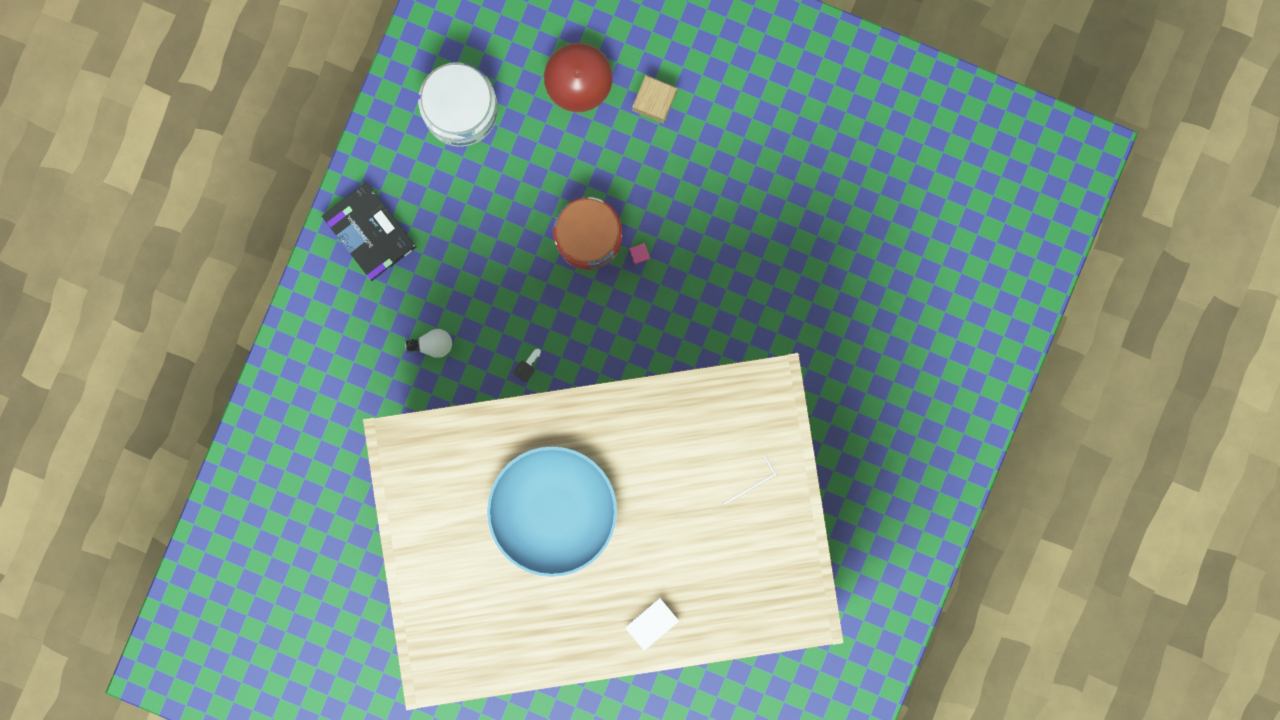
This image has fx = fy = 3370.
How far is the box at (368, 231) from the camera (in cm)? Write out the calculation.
True size ≈ 9.3 cm
Edge pixels: (344, 199), (393, 263)
Size in the image = sqrt((393 - 344)^2 + (263 - 199)^2) = 81 px
Distance = focal length * true size / size in the image = 3370 * 9.3 / 81 = 386.9 cm
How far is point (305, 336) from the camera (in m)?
3.892
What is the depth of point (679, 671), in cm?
387.4
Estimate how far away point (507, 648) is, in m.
3.311
